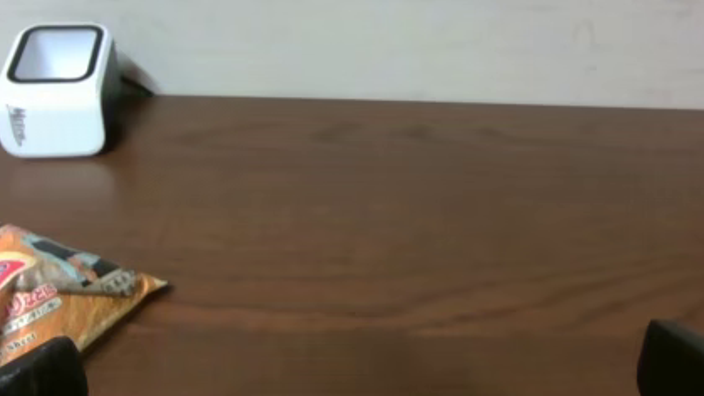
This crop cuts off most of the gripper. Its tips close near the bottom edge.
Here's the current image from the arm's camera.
[request] The distance from the gripper fingertips to the snack bag at [10, 291] is what? Roughly is fine. Tell me briefly.
[reply] It measures 25 centimetres.
